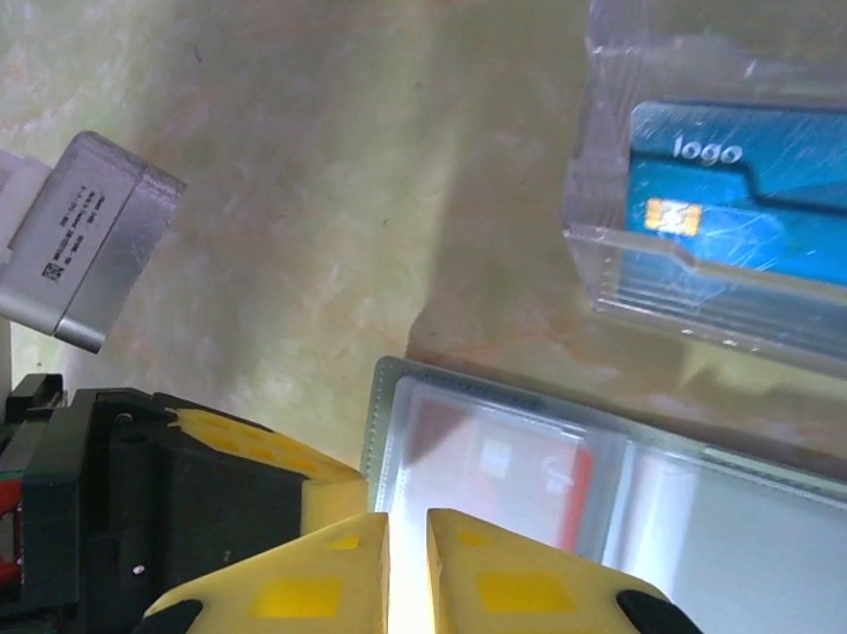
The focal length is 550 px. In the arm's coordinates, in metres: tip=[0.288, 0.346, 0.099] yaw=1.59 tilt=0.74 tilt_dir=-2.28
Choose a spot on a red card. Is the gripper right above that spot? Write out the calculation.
Red card: at (507, 470)
Spot straight below the gripper: (554, 458)
Gap right in the image ≈ -0.014 m
Gap up in the image ≈ -0.005 m
Image right, in the arm's axes = (cos(yaw), sin(yaw)) = (cos(1.59), sin(1.59)) = (-0.019, 1.000)
Image up, in the arm's axes = (-sin(yaw), cos(yaw)) = (-1.000, -0.019)
Move = gap right * image right + gap up * image up = -0.014 * (-0.019, 1.000) + (-0.005) * (-1.000, -0.019) = (0.005, -0.014) m
New position = tip + move = (0.288, 0.346) + (0.005, -0.014) = (0.293, 0.332) m
Length of the move = sqrt(0.005^2 + (-0.014)^2) = 0.015 m
Lined up (within 0.02 m)? 0.015 < 0.02, so yes
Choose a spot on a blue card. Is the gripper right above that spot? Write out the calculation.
Blue card: at (748, 194)
Spot straight below the gripper: (554, 458)
Gap right in the image ≈ 0.049 m
Gap up in the image ≈ 0.061 m
Image right, in the arm's axes = (cos(yaw), sin(yaw)) = (cos(1.59), sin(1.59)) = (-0.019, 1.000)
Image up, in the arm's axes = (-sin(yaw), cos(yaw)) = (-1.000, -0.019)
Move = gap right * image right + gap up * image up = 0.049 * (-0.019, 1.000) + 0.061 * (-1.000, -0.019) = (-0.062, 0.048) m
New position = tip + move = (0.288, 0.346) + (-0.062, 0.048) = (0.226, 0.394) m
Length of the move = sqrt((-0.062)^2 + 0.048^2) = 0.078 m
Lined up (within 0.02 m)? 0.078 >= 0.02, so no
